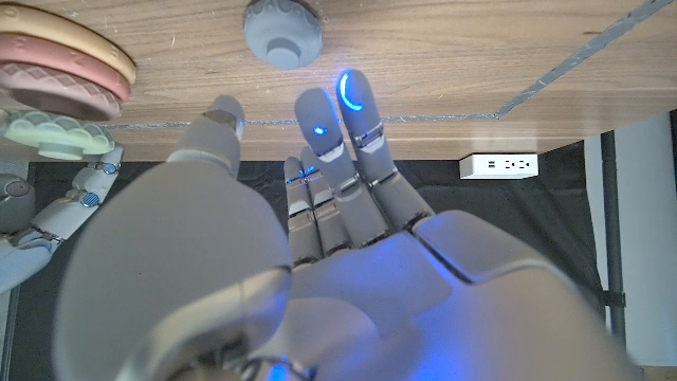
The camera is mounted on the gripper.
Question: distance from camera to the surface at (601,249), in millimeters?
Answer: It's 487 millimeters away.

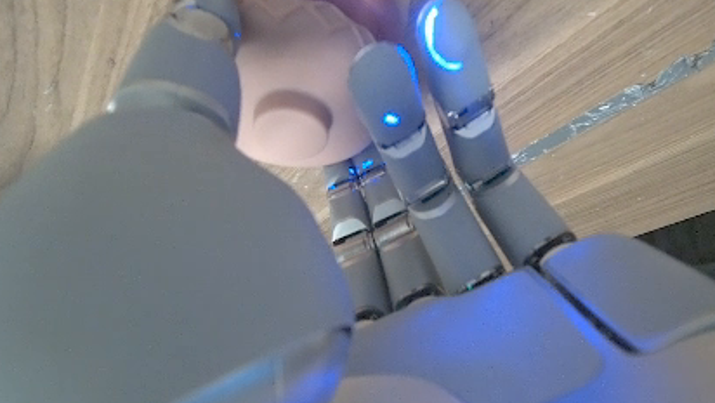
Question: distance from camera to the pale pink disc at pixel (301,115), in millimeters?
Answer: It's 132 millimeters away.

